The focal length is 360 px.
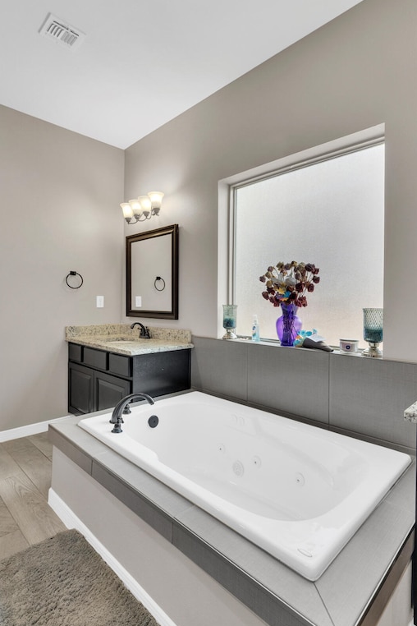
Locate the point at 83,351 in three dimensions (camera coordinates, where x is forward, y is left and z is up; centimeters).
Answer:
(322, 110, -33)

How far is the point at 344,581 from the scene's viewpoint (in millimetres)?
967

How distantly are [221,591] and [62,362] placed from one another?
2.75m

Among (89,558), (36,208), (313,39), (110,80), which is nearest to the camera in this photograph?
(89,558)

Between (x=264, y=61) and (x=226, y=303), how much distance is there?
5.47 feet

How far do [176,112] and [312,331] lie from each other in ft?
7.13

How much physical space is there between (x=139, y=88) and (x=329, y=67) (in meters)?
1.41

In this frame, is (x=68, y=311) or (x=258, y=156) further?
(x=68, y=311)

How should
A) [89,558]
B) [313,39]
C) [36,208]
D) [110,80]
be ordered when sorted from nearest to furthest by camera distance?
1. [89,558]
2. [313,39]
3. [110,80]
4. [36,208]

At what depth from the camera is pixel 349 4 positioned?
5.97ft

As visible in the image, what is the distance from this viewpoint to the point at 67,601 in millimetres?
1467

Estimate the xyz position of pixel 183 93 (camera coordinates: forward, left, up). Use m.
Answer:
(2.68, 0.19, 1.68)

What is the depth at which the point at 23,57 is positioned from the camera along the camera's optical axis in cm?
232

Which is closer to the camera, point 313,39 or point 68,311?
point 313,39

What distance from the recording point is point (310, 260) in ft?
7.54

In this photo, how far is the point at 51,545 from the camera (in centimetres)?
179

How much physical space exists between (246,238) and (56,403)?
2304mm

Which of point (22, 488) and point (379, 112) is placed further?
point (22, 488)

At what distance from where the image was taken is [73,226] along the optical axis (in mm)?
3409

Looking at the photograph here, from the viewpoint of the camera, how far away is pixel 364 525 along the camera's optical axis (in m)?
1.18

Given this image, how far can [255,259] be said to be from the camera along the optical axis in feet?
8.62

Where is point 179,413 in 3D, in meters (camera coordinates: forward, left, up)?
(2.34, 0.18, -0.64)

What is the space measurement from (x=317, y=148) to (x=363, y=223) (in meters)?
0.53
